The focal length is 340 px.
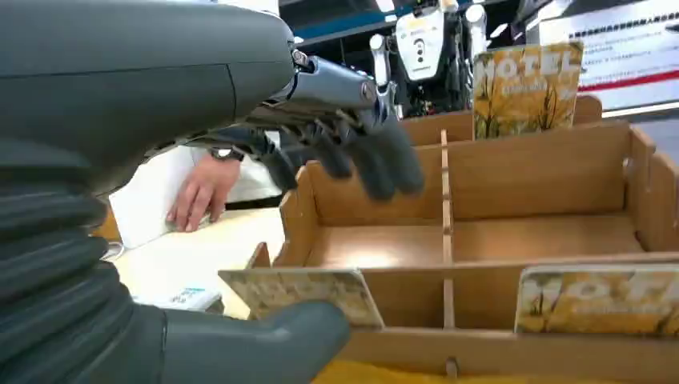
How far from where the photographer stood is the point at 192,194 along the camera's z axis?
60.0 cm

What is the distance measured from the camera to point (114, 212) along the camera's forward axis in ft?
1.675

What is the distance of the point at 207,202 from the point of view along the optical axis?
0.609 meters

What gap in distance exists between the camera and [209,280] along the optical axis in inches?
15.92

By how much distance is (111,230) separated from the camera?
1.798 ft
